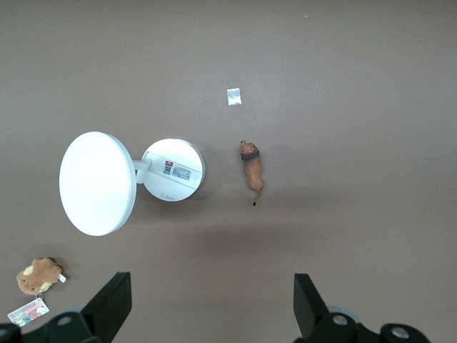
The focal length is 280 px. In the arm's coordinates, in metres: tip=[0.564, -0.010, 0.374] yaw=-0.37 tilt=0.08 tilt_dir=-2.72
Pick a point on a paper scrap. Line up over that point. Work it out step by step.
Paper scrap: at (233, 96)
Spot straight below the gripper: (236, 177)
Gap right in the image: about -0.003 m
Gap up in the image: about 0.154 m
Image right, in the arm's axes = (cos(yaw), sin(yaw)) = (cos(-0.37), sin(-0.37)) = (0.932, -0.362)
Image up, in the arm's axes = (-sin(yaw), cos(yaw)) = (0.362, 0.932)
Move = gap right * image right + gap up * image up = -0.003 * (0.932, -0.362) + 0.154 * (0.362, 0.932) = (0.053, 0.145) m
Target = tip + move = (0.564, -0.010) + (0.053, 0.145) = (0.617, 0.135) m
Length of the move = sqrt(0.053^2 + 0.145^2) = 0.154 m
Lined up to begin with (within 0.02 m)? 0.154 >= 0.02, so no
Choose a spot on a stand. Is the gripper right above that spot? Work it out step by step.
Stand: at (172, 169)
Spot straight below the gripper: (236, 177)
Gap right in the image: about -0.120 m
Gap up in the image: about 0.021 m
Image right, in the arm's axes = (cos(yaw), sin(yaw)) = (cos(-0.37), sin(-0.37)) = (0.932, -0.362)
Image up, in the arm's axes = (-sin(yaw), cos(yaw)) = (0.362, 0.932)
Move = gap right * image right + gap up * image up = -0.120 * (0.932, -0.362) + 0.021 * (0.362, 0.932) = (-0.104, 0.063) m
Target = tip + move = (0.564, -0.010) + (-0.104, 0.063) = (0.460, 0.053) m
Length of the move = sqrt((-0.104)^2 + 0.063^2) = 0.122 m
Lined up (within 0.02 m)? 0.122 >= 0.02, so no
